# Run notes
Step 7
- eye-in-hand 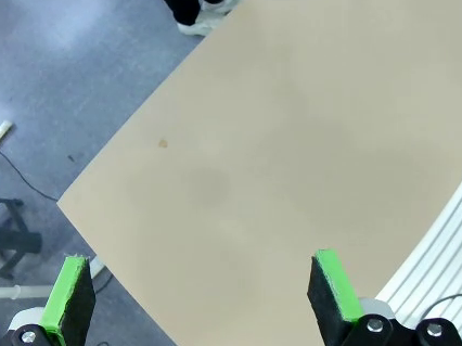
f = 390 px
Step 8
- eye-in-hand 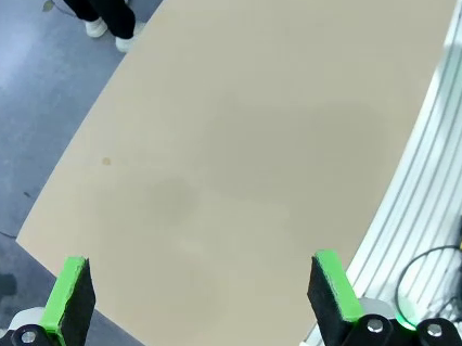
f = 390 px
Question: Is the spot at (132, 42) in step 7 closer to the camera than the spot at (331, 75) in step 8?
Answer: Nope.

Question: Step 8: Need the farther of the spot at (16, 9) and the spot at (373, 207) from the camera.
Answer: spot at (16, 9)

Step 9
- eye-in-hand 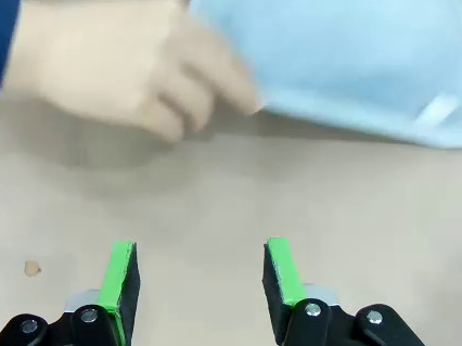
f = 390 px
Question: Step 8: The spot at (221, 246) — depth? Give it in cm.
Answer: 70

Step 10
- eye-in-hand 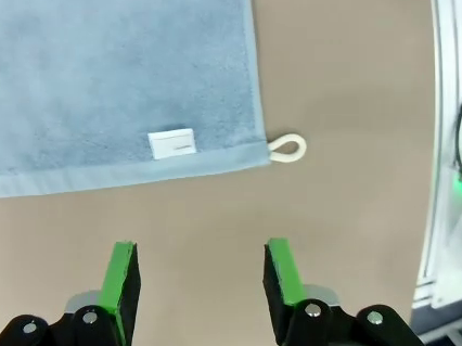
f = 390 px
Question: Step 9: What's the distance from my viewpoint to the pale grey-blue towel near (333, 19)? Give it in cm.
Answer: 35

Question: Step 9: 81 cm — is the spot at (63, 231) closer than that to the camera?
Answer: Yep.

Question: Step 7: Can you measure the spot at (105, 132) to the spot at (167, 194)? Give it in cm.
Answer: 121

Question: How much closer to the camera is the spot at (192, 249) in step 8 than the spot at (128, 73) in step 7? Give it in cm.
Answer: 120

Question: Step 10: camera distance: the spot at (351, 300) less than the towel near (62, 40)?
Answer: Nope.

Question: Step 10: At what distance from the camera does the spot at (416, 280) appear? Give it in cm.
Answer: 37

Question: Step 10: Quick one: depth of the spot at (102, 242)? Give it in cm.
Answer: 32

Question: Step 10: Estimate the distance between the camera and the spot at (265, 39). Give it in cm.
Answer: 28

